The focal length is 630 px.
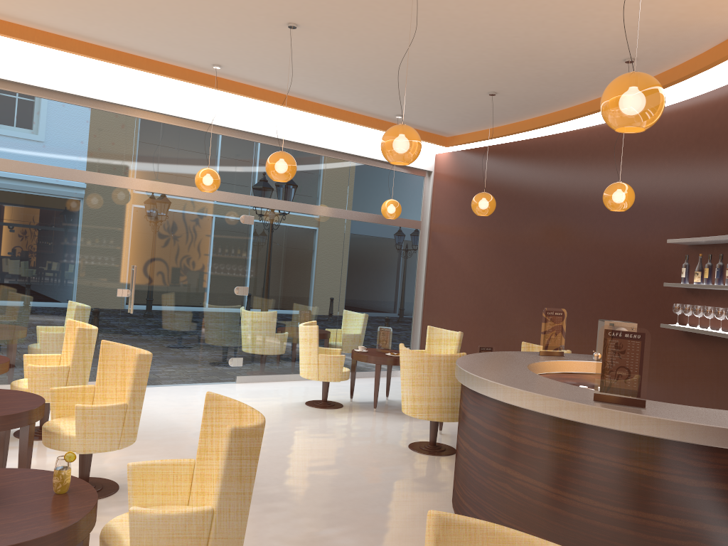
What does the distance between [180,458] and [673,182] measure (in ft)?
18.7

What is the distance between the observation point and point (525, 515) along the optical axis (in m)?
3.55

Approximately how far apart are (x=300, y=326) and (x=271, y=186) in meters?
2.35

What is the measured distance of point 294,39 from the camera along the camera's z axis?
6.41m

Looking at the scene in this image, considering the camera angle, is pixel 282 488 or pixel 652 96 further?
pixel 282 488

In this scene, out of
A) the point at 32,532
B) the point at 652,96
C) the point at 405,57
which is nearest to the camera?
the point at 32,532

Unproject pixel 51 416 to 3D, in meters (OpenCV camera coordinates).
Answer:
(-2.27, 1.04, 4.57)

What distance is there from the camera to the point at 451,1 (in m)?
5.26

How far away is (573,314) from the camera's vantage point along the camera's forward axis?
8148mm

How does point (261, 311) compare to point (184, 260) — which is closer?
point (184, 260)

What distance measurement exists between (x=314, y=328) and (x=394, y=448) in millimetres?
1951

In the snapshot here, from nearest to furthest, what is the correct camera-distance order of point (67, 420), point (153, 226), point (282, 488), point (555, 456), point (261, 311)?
point (555, 456) < point (67, 420) < point (282, 488) < point (153, 226) < point (261, 311)

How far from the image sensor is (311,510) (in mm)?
4412

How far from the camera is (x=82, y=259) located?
7.58 metres

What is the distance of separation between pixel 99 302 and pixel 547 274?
5.82 metres

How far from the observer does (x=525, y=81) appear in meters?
7.15

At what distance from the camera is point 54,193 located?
7366mm

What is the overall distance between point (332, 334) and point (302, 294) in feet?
2.75

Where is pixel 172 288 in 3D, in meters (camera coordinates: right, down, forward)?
(-2.50, 0.21, 8.24)

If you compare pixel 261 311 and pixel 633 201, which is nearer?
pixel 633 201

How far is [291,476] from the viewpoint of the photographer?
510 centimetres

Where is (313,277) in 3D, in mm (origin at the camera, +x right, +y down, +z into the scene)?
(-767, 70, 9508)

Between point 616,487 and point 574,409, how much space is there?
1.40 ft
